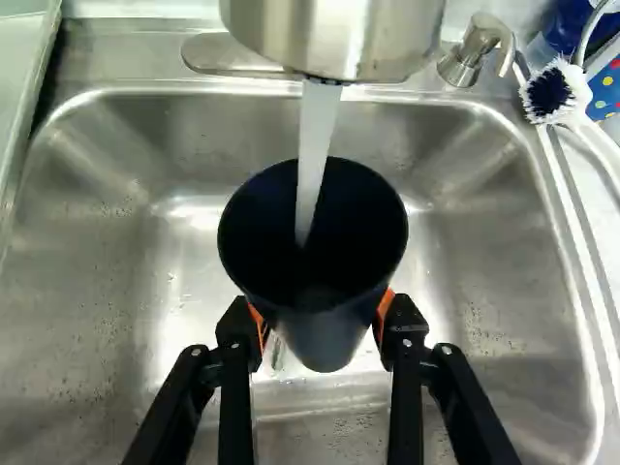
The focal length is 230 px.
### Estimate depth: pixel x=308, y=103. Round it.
7 centimetres

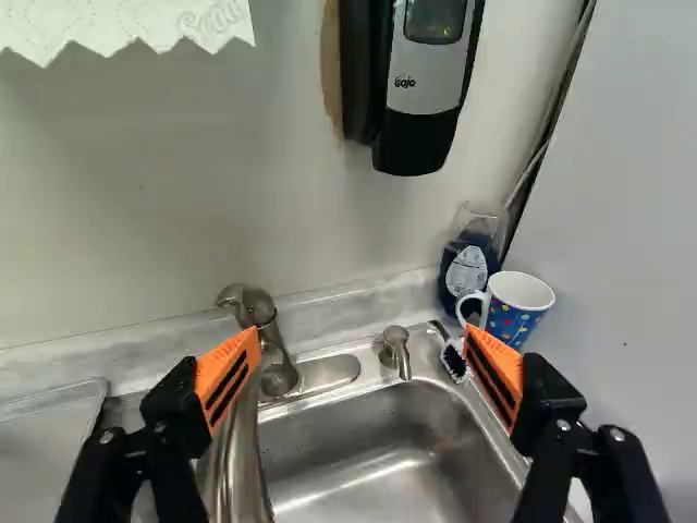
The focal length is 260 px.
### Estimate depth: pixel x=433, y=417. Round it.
44 centimetres

